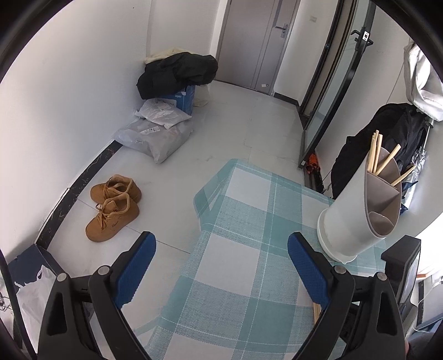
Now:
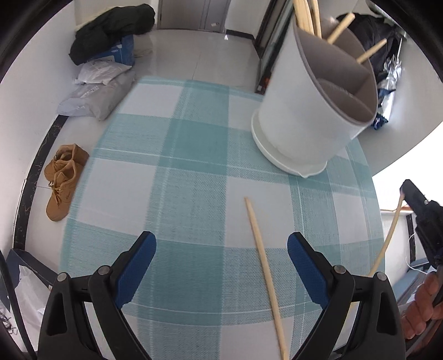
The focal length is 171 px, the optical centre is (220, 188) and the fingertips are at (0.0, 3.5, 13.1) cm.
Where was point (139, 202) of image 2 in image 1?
[248, 274]
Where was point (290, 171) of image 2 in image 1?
[336, 259]
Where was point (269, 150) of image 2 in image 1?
[327, 246]
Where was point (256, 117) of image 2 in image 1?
[322, 221]
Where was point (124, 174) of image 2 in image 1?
[237, 252]
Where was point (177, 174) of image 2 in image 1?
[272, 258]
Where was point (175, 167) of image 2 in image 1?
[271, 252]
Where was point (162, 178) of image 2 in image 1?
[263, 259]
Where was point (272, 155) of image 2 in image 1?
[328, 249]
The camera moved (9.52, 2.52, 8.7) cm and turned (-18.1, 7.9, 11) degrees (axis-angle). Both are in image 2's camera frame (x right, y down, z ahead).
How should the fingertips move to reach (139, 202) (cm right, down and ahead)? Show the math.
Same point in image 1: (248, 274)
Lens distortion: too large to triangulate
Depth by eye ~ 14.4 cm
Right of the camera ~ -7.4 cm
Down from the camera ~ 1.2 cm
Offset = (right, down, depth) - fingertips = (-7.4, 1.2, 14.4) - (0.0, 3.5, 13.1) = (-7.4, -2.3, 1.3) cm
Would the fingertips close on that exact spot? no
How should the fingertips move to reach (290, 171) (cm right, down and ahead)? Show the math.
Same point in image 1: (336, 259)
Lens distortion: too large to triangulate
Depth by eye ~ 17.8 cm
Right of the camera ~ 7.7 cm
Down from the camera ~ -1.9 cm
Offset = (right, down, depth) - fingertips = (7.7, -1.9, 17.8) - (0.0, 3.5, 13.1) = (7.7, -5.4, 4.7) cm
Would the fingertips close on that exact spot? no
